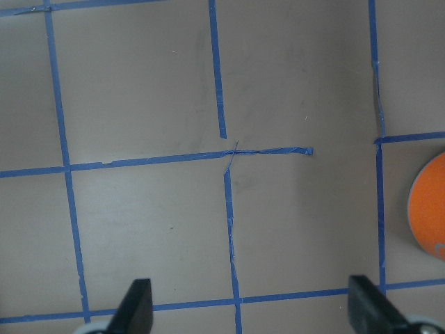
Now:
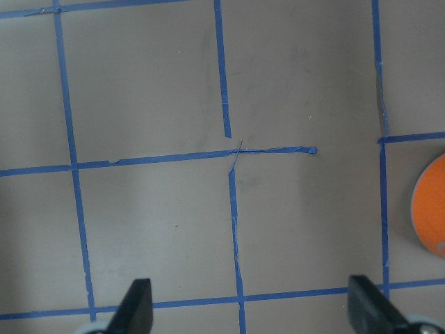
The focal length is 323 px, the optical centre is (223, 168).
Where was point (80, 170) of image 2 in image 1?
[73, 172]
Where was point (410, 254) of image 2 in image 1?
[407, 254]
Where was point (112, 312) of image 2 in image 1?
[109, 315]
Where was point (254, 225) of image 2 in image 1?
[250, 226]
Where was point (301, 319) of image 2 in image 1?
[297, 320]
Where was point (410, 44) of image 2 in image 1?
[407, 44]
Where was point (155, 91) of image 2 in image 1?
[149, 91]
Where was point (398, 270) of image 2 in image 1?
[395, 271]
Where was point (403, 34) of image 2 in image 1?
[400, 33]
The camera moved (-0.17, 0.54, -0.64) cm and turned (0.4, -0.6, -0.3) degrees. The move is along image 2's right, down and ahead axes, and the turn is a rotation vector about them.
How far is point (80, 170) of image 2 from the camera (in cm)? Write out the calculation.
Same point in image 1: (73, 172)
Lens distortion: small
With the camera's turn undone = (73, 172) rotated by (-0.4, 0.6, 0.3) degrees = (77, 173)
Disparity in x = 77 - 80 = -3 px, too small to triangulate
Depth by eye: about 50.3 cm
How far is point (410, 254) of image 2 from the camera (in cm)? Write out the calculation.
Same point in image 1: (407, 254)
Lens distortion: small
With the camera's turn undone = (407, 254) rotated by (-0.4, 0.6, 0.3) degrees = (411, 258)
Disparity in y = 258 - 254 = 4 px, too small to triangulate
Depth by eye: about 51.9 cm
